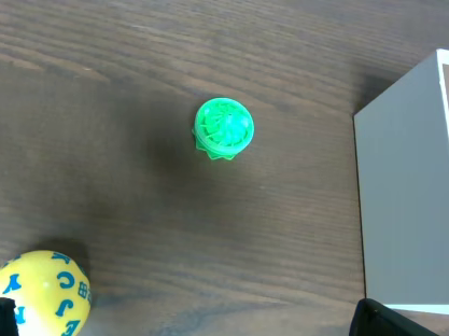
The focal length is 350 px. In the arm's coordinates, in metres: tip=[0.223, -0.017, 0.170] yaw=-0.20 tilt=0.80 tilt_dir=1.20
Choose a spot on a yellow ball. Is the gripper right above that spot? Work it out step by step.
Yellow ball: pixel (41, 279)
Where the gripper would land: (135, 314)
Gap right in the picture ≈ -0.060 m
Gap up in the picture ≈ 0.019 m
Picture right, in the arm's axes = (cos(yaw), sin(yaw)) = (cos(-0.20), sin(-0.20)) = (0.980, -0.199)
Picture up, in the arm's axes = (-sin(yaw), cos(yaw)) = (0.199, 0.980)
Move = gap right · picture right + gap up · picture up = -0.060 · (0.980, -0.199) + 0.019 · (0.199, 0.980) = (-0.055, 0.031) m
Target = tip + move = (0.223, -0.017) + (-0.055, 0.031) = (0.168, 0.014) m
Distance to move = √((-0.055)² + 0.031²) = 0.063 m
Lined up (within 0.02 m)? 0.063 ≥ 0.02, so no
